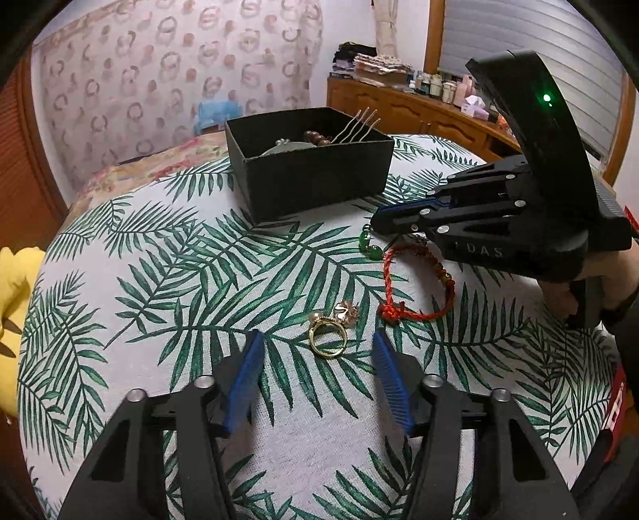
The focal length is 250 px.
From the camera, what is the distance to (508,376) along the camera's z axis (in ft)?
0.371

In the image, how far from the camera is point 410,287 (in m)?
0.156

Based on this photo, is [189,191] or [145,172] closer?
[189,191]

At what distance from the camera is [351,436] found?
0.321 ft

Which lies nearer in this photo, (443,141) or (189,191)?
(189,191)

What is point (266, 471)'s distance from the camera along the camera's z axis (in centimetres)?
8.4

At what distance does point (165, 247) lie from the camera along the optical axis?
0.561 ft

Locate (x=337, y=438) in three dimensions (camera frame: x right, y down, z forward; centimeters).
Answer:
(0.9, 7.9, 9.7)

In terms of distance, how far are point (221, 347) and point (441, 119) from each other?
4.838ft

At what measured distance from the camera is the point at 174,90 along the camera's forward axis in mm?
1208

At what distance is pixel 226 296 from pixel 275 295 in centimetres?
3.1

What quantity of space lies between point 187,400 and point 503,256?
0.146 meters

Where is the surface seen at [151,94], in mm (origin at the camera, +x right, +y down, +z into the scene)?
(-1234, -1303, 1121)

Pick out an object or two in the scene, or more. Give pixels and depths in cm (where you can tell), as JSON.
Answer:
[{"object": "flower charm", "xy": [346, 313], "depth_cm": 13.9}, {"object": "red cord bracelet", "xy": [415, 284]}, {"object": "green stone necklace", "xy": [366, 246]}, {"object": "black box", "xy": [312, 172], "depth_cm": 17.4}]

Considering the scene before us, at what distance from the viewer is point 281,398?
0.109 m

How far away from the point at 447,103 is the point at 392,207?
1655mm

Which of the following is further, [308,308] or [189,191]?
[189,191]

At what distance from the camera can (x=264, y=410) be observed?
0.104 m
